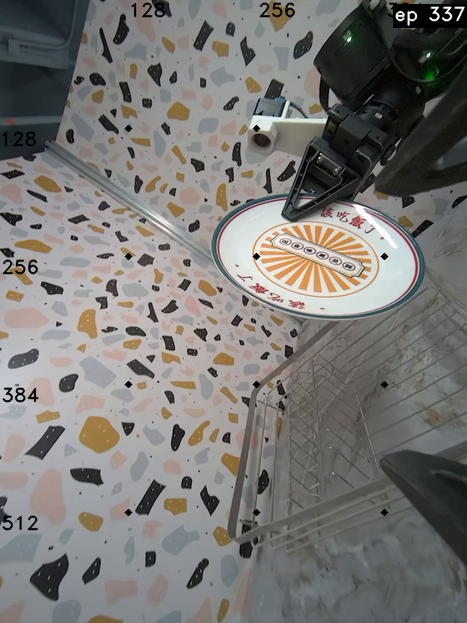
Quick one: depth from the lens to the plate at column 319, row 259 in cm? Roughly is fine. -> 25
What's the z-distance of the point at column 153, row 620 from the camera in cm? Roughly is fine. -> 35
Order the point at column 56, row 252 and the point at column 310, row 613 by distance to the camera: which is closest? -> point at column 310, row 613
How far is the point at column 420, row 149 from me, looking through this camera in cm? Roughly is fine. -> 7
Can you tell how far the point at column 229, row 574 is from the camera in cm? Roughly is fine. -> 42
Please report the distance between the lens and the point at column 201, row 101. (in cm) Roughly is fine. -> 73
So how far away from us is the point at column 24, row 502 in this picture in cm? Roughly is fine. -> 37
